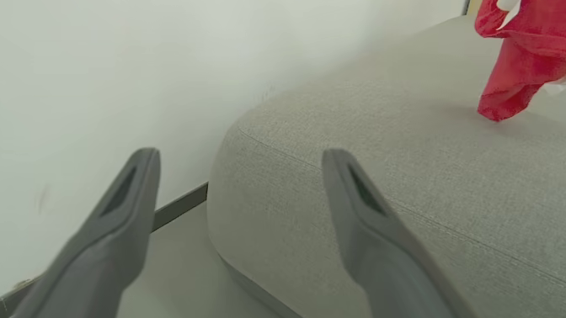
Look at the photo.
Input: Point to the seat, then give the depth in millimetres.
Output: (468, 206), 440 mm
